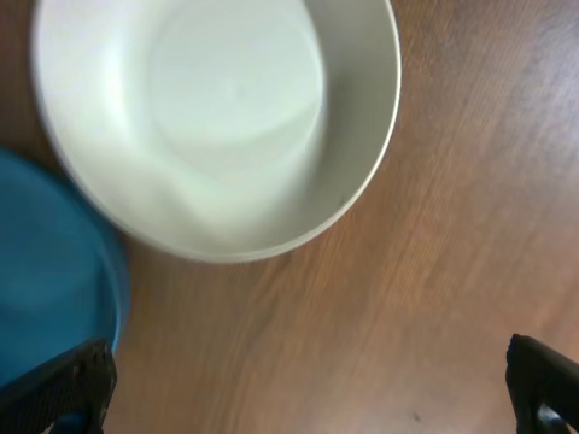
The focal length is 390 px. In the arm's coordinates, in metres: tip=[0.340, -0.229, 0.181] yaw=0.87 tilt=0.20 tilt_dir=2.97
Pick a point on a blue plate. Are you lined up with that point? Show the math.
Blue plate: at (24, 276)
Where the gripper would land: (330, 199)
Error right in the image ≈ -0.247 m
Error up in the image ≈ -0.073 m
Image right, in the arm's axes = (cos(yaw), sin(yaw)) = (cos(0.87), sin(0.87)) = (0.645, 0.764)
Image up, in the arm's axes = (-sin(yaw), cos(yaw)) = (-0.764, 0.645)
Move = error right * image right + error up * image up = -0.247 * (0.645, 0.764) + (-0.073) * (-0.764, 0.645) = (-0.104, -0.236) m
Goal = tip + move = (0.340, -0.229) + (-0.104, -0.236) = (0.236, -0.465) m
Length of the move = sqrt((-0.104)^2 + (-0.236)^2) = 0.258 m
Lined up (within 0.02 m)? 0.258 >= 0.02, so no
